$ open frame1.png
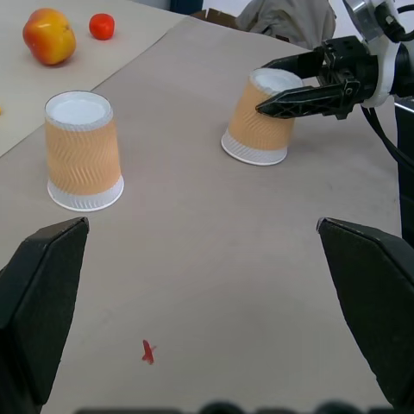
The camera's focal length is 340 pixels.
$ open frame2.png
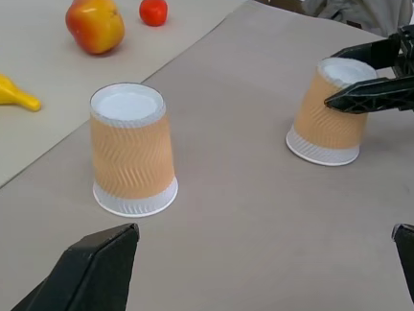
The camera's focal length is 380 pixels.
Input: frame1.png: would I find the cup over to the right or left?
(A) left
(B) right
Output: (A)
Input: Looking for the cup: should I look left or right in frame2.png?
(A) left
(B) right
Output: (A)
